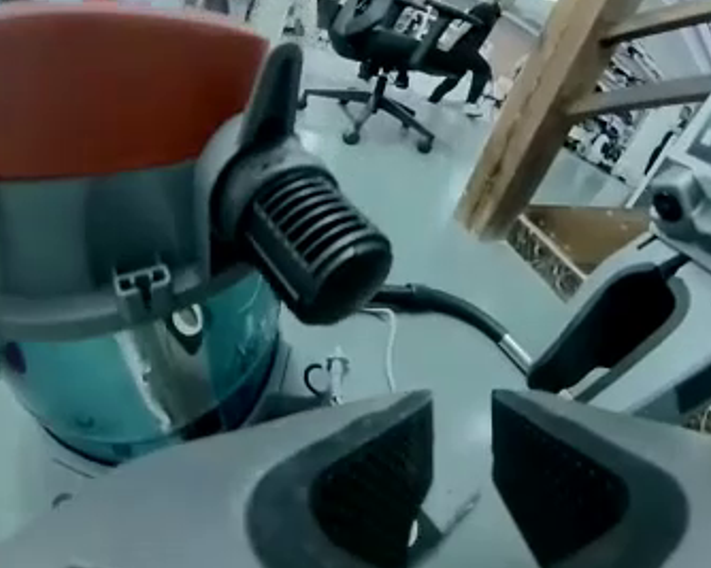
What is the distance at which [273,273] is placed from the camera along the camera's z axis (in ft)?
0.442

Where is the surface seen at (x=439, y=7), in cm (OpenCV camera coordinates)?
(23.9, -100.4, 89.2)

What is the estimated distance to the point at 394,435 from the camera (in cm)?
9.2

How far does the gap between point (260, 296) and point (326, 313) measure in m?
0.204

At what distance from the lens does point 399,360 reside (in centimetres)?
56.0

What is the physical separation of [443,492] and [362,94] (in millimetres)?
1533

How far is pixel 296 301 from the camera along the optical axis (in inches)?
5.08

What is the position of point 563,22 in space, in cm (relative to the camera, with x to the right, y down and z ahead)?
(47.9, -66.5, 52.9)

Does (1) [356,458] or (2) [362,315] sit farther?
(2) [362,315]

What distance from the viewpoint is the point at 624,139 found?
2.989 metres

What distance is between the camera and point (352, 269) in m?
0.125

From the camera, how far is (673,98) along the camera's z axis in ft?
1.240

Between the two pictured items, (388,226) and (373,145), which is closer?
(388,226)

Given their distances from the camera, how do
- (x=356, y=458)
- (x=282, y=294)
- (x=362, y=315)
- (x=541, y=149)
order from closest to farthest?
1. (x=356, y=458)
2. (x=282, y=294)
3. (x=362, y=315)
4. (x=541, y=149)

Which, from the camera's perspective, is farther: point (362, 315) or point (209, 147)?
point (362, 315)

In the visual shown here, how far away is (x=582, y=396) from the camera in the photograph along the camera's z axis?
0.111 meters

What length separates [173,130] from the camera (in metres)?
0.135

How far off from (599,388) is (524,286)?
793 millimetres

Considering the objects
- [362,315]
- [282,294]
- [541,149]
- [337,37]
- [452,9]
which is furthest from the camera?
[337,37]

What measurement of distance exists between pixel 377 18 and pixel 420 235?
2.736 ft

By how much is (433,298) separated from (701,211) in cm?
57.1

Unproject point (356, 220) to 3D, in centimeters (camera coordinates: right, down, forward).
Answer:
(0.0, -2.6, 13.1)

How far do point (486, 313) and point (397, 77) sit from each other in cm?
118.6
